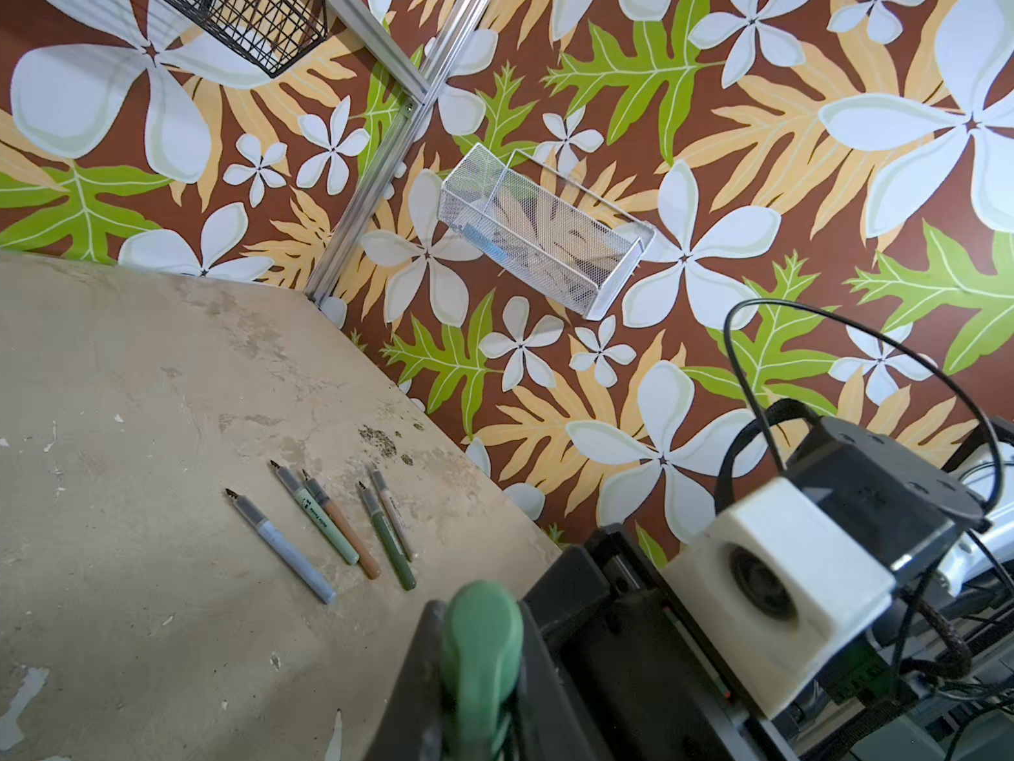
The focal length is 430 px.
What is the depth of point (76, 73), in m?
0.408
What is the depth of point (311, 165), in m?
0.679
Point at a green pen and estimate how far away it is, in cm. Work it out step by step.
Position in the image: (285, 475)
Opposite edges: (274, 461), (355, 562)
Size in pixels = √((355 - 274)² + (562 - 461)²) = 129 px
Physical size ≈ 12.0 cm
Distance from the camera = focal length · physical size / size in pixels = 430 · 12.0 / 129 = 40.0 cm
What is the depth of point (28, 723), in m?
0.202
